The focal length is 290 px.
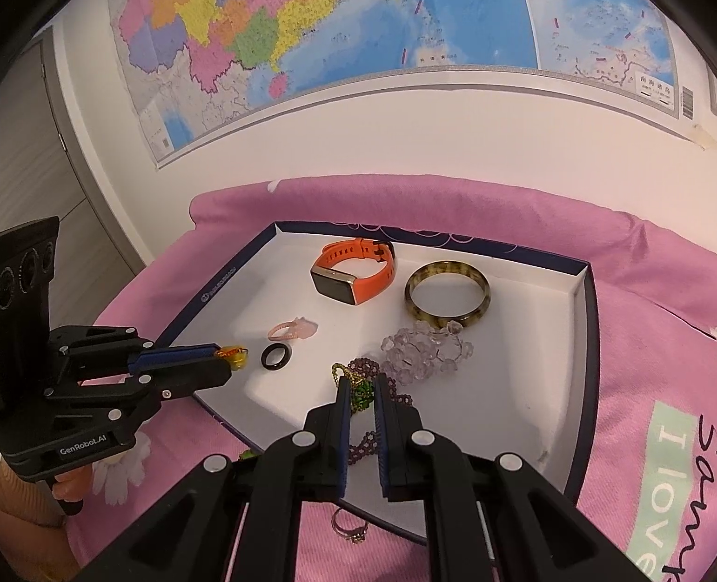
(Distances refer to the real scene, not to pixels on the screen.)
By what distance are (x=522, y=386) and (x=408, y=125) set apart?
246 mm

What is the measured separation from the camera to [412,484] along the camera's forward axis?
62mm

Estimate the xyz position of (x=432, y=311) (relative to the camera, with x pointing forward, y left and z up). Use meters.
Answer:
(0.192, -0.051, -0.014)

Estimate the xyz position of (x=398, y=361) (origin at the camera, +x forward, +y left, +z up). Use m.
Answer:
(0.160, -0.023, -0.040)

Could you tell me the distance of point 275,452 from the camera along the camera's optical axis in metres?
0.068

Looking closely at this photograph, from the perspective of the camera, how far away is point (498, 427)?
0.410 ft

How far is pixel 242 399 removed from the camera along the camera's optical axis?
0.176m

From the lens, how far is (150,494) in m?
0.126

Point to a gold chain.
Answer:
[361, 395]

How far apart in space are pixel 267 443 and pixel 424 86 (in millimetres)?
308

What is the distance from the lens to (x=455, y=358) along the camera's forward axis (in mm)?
155

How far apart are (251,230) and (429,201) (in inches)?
10.14

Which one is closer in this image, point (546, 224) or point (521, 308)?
point (521, 308)

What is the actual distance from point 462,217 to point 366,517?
0.820 ft

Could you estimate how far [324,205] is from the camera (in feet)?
1.111

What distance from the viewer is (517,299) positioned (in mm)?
180

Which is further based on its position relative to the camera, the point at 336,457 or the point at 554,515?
the point at 336,457

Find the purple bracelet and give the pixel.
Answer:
(396, 393)

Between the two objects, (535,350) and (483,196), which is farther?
(483,196)
